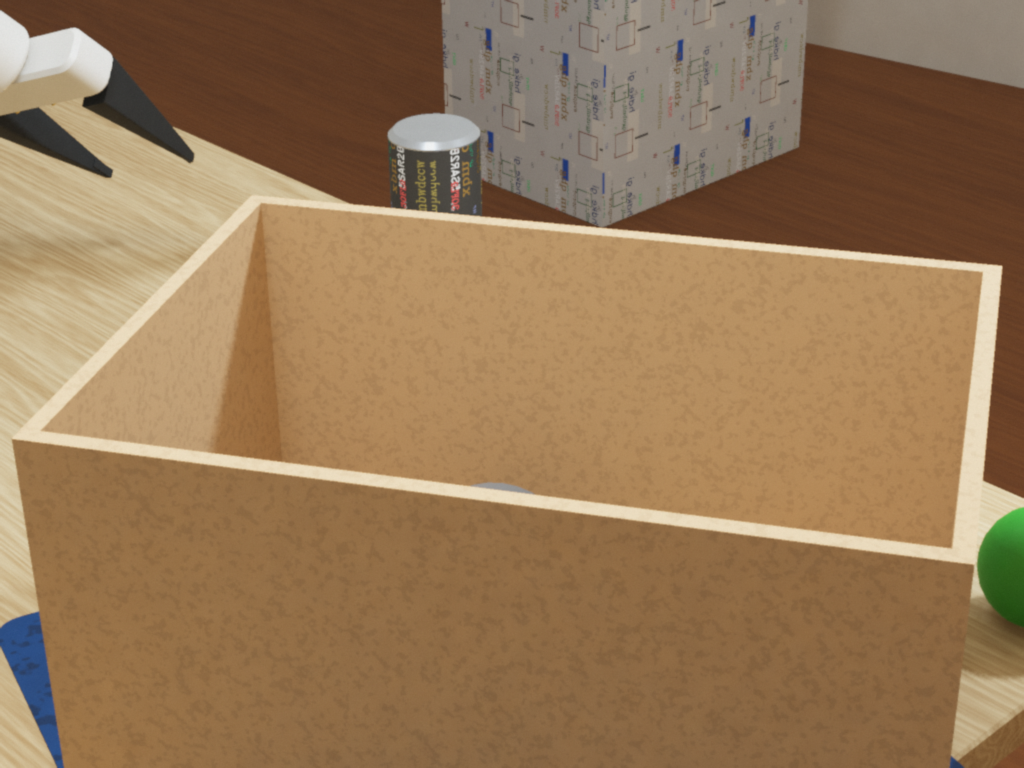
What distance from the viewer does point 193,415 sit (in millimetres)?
921

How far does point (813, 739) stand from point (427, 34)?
349.2 centimetres

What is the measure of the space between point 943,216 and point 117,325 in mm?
2116

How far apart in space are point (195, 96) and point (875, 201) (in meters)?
1.378

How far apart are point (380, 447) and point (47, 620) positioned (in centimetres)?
26.4

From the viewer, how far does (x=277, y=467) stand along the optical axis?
0.742 m

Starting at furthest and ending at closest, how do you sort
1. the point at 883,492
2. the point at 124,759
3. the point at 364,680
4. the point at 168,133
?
the point at 168,133 > the point at 883,492 > the point at 124,759 > the point at 364,680

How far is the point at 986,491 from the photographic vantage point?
1.139 metres

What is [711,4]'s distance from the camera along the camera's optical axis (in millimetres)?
3162

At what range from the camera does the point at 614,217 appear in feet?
10.418

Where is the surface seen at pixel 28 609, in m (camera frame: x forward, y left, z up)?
(1.043, 0.266, -0.124)

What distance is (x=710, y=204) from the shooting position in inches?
128.03

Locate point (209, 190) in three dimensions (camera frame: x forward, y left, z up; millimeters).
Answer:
(1569, 251, 160)

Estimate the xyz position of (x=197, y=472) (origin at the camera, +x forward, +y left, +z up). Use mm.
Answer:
(748, 124, -35)

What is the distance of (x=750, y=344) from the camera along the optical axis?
3.087 ft

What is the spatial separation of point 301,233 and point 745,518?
274 mm

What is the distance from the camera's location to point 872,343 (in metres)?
0.924

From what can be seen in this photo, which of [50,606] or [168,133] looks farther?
[168,133]

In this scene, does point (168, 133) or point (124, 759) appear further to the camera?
point (168, 133)

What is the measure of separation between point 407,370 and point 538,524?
11.70 inches

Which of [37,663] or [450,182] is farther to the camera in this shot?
[450,182]

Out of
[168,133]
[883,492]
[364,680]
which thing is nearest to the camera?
[364,680]

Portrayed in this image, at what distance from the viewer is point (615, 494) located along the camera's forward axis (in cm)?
100.3
